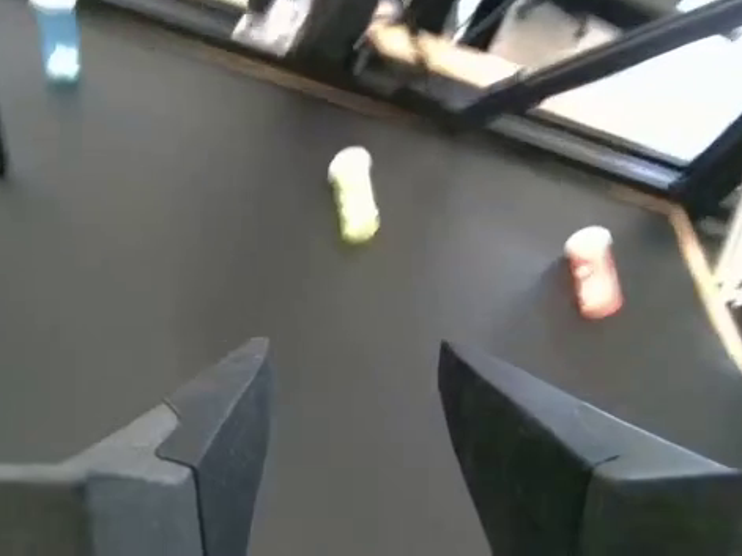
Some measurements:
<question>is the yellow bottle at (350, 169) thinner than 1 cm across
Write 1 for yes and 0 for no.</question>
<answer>0</answer>
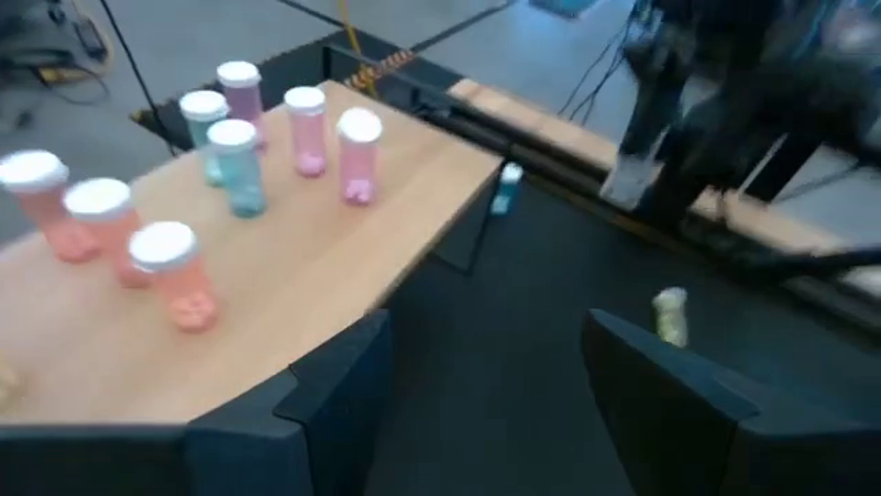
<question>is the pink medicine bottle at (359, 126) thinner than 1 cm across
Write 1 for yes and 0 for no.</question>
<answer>0</answer>
